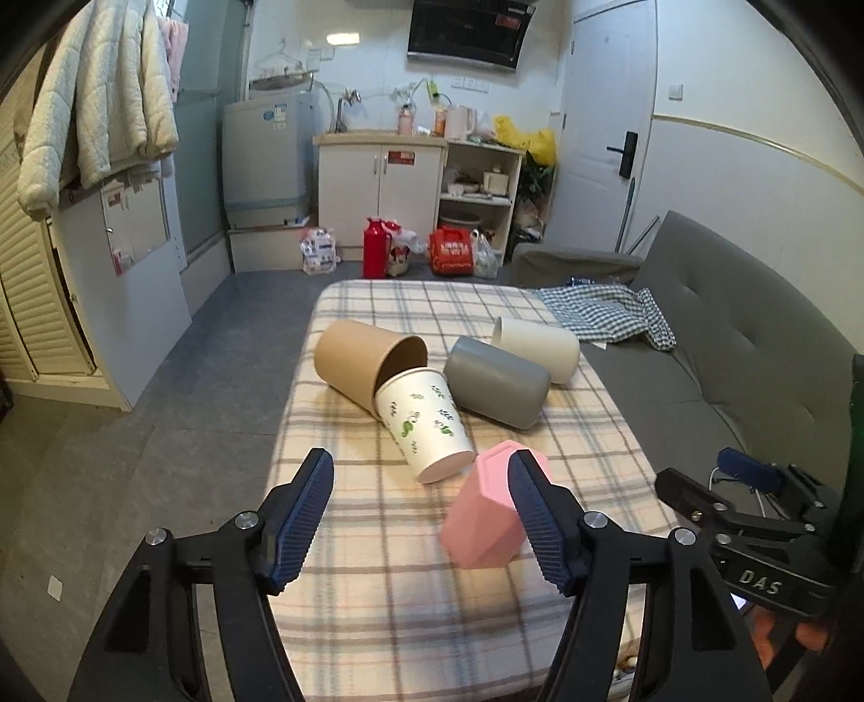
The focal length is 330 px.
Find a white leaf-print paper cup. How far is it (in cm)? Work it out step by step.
Pixel: (415, 405)
Edges: (394, 437), (457, 411)
Span in the image = sqrt((457 - 394)**2 + (437 - 411)**2) = 68 px
True span ~ 5.6 cm
Distance = focal length * true span / span in the image = 330 * 5.6 / 68 = 27.2 cm
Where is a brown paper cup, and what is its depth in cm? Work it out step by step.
Pixel: (358, 357)
Edges: (342, 394), (387, 330)
Span in the image = sqrt((387 - 342)**2 + (394 - 330)**2) = 78 px
True span ~ 7.6 cm
Distance = focal length * true span / span in the image = 330 * 7.6 / 78 = 32.2 cm
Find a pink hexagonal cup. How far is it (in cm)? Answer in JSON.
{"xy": [481, 532], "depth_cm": 18.8}
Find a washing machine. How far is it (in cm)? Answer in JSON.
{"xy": [268, 154], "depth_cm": 138.1}
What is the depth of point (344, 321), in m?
0.333
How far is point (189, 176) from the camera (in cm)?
113.5
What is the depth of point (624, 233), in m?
1.236
